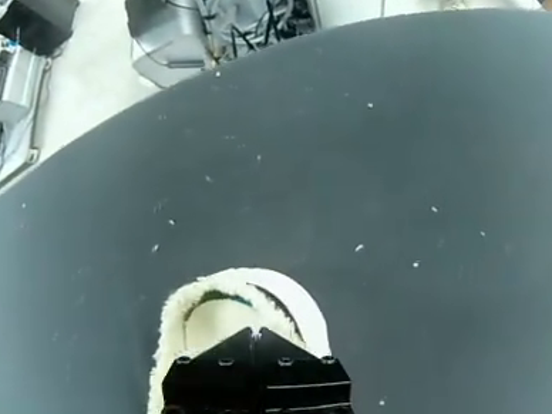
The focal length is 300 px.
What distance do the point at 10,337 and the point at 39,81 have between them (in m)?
1.818

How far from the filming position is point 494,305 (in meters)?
0.127

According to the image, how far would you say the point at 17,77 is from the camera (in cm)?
112.9

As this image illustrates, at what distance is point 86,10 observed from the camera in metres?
1.394

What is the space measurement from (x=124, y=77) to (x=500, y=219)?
1.456 meters

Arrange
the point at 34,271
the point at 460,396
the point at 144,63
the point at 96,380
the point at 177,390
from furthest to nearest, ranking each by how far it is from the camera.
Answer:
the point at 144,63
the point at 34,271
the point at 96,380
the point at 460,396
the point at 177,390

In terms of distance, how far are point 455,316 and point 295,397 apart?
11.1 cm

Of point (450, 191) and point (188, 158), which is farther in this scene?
point (188, 158)

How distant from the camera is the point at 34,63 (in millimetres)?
1258

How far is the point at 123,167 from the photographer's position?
0.192 m

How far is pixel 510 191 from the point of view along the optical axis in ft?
0.437

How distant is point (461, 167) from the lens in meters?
0.142

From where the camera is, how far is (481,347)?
12.5 cm

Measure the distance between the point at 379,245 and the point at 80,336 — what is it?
0.740 ft

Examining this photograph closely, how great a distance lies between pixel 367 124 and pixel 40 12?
6.751 feet

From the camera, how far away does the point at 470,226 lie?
0.450ft

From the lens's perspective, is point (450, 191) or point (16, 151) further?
point (16, 151)

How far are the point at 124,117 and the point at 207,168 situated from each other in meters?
0.088

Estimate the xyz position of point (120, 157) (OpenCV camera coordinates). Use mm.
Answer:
(-111, -37, 194)

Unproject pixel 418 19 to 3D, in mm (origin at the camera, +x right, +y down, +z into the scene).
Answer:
(98, -128, 158)

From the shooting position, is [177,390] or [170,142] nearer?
[177,390]

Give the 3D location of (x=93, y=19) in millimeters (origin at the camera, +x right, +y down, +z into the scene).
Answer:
(-1104, -1205, 1348)

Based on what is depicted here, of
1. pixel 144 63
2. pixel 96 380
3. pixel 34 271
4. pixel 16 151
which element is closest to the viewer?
pixel 96 380
